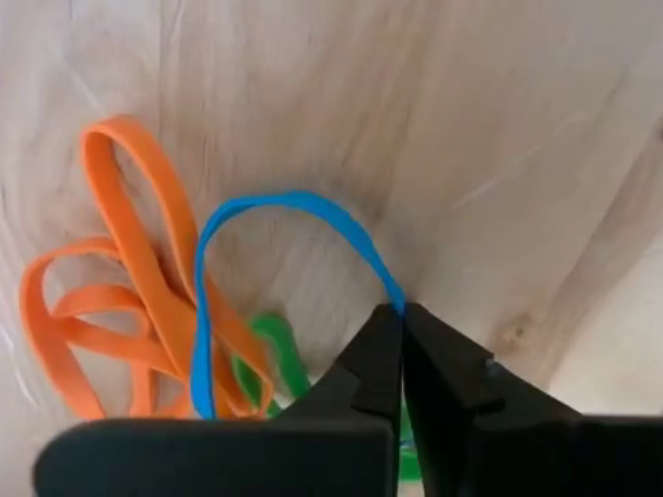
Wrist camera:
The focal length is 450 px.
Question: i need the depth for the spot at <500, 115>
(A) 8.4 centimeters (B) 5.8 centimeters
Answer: A

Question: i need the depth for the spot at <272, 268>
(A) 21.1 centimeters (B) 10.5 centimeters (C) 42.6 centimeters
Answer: B

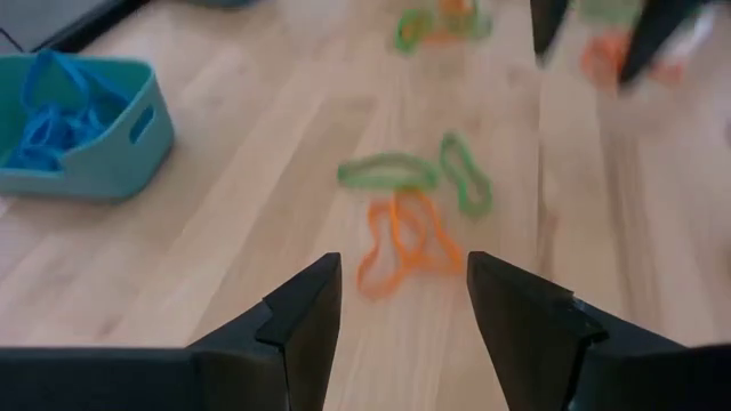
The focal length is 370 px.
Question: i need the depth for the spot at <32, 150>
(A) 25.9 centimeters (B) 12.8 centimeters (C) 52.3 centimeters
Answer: A

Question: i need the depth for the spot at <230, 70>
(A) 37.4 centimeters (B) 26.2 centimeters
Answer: A

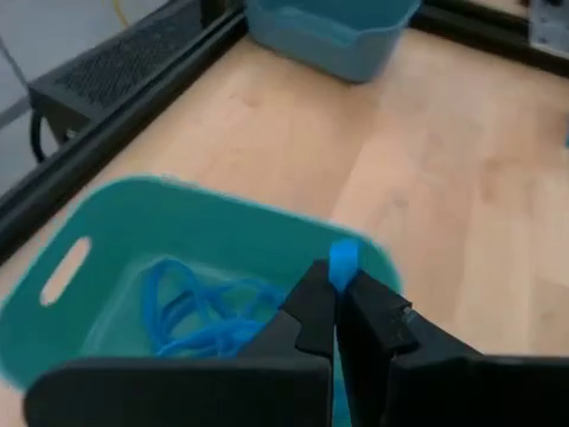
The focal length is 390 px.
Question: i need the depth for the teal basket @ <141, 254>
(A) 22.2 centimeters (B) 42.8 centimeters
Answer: A

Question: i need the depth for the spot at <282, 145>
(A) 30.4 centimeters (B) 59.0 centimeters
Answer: A

